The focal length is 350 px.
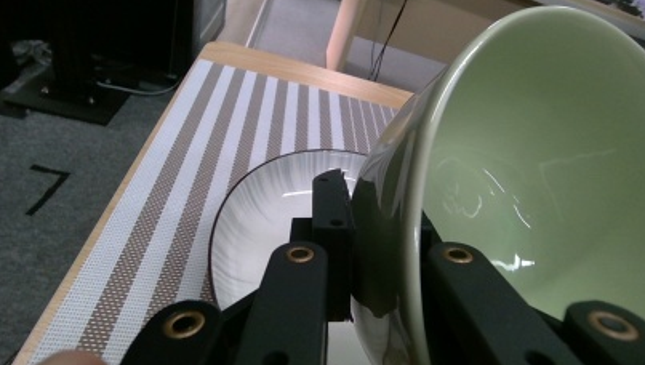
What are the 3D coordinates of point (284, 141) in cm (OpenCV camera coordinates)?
(-3.3, -3.5, 29.6)

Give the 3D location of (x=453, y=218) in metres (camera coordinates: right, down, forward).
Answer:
(0.059, 0.016, 0.155)

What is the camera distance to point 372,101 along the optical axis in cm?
39.6

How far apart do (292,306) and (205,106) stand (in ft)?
0.898

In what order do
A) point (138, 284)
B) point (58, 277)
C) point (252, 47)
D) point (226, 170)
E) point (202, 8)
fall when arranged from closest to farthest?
point (138, 284) → point (226, 170) → point (58, 277) → point (202, 8) → point (252, 47)

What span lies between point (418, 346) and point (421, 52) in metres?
1.642

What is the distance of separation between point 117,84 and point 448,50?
136.5cm

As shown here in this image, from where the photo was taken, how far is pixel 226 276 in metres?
0.172

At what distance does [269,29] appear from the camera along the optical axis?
2.136 metres

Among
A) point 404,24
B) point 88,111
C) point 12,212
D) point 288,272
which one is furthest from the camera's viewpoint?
point 404,24

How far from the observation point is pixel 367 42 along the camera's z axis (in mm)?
1529

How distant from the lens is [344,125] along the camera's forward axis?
34.2 cm

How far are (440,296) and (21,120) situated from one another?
1389 millimetres

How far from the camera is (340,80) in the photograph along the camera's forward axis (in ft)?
1.347

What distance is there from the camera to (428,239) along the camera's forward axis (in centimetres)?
7.9

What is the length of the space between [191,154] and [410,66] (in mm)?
2136

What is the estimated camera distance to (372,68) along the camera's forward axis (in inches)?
63.49

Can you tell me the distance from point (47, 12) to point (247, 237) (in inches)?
48.96

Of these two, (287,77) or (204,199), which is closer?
(204,199)

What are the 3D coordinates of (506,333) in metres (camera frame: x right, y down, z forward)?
(0.027, 0.022, 0.051)

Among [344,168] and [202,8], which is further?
[202,8]

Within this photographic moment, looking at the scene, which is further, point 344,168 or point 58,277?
point 58,277

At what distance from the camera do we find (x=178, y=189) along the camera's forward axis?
22.9 cm
